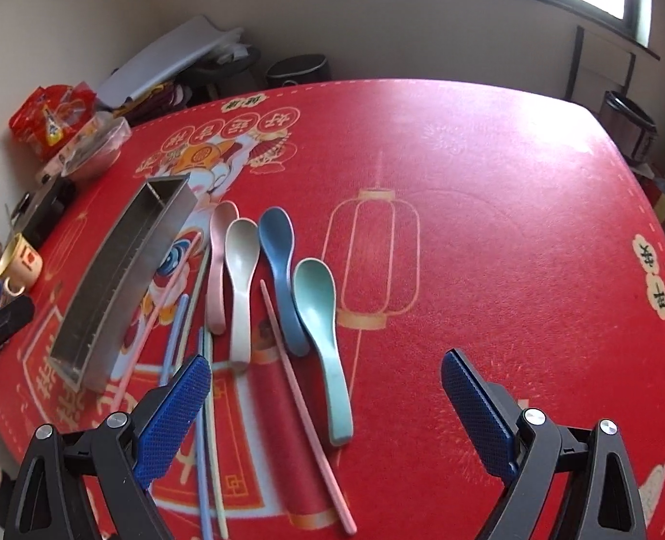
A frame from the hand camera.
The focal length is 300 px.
Distance of the spot at (183, 430) from the lens in cm?
8.4 centimetres.
Distance of the spot at (228, 108) from the lens in cm?
50.6 centimetres.
Distance of the spot at (219, 232) from the lens in cm?
29.9 centimetres.
Distance of the spot at (234, 405) from the lens in cm?
21.2 centimetres.
Distance of the spot at (441, 310) from the lens in cm?
22.8 centimetres.
Distance of the spot at (362, 332) from the lens in cm?
23.0 centimetres.
